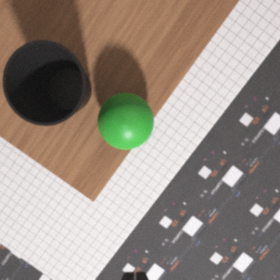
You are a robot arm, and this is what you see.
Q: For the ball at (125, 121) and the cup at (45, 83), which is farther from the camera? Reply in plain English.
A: Looks like the cup.
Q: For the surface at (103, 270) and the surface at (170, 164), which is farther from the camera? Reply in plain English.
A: Looks like the surface at (103, 270).
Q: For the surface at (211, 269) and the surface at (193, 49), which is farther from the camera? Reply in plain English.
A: Looks like the surface at (211, 269).
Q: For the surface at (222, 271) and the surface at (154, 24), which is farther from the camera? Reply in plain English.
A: Looks like the surface at (222, 271).
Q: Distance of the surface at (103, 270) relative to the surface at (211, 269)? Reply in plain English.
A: The distance is about 45.4 cm.
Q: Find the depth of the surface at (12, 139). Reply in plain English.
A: 36.9 cm, roughly.
